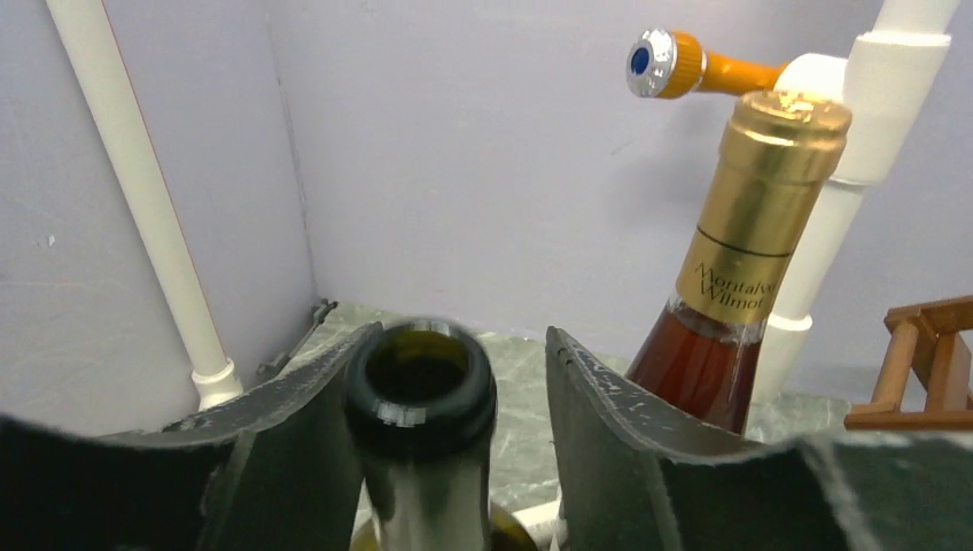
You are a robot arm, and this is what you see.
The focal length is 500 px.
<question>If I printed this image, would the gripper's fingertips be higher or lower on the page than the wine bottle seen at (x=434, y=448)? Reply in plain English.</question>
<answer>The gripper's fingertips are higher in the image.</answer>
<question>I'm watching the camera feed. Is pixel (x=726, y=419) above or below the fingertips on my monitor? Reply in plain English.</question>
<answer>In the shot, pixel (x=726, y=419) is below the fingertips.</answer>
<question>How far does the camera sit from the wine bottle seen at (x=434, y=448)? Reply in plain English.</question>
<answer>From the lens, the wine bottle seen at (x=434, y=448) is about 10.5 centimetres away.</answer>
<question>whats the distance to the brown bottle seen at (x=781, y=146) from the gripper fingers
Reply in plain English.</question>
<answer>The distance from the fingertips to the brown bottle seen at (x=781, y=146) is 9.9 centimetres.</answer>
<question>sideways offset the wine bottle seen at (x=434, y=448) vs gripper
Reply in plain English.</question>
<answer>The left/right gap between the gripper fingers and the wine bottle seen at (x=434, y=448) measures 0.4 centimetres to the left.</answer>
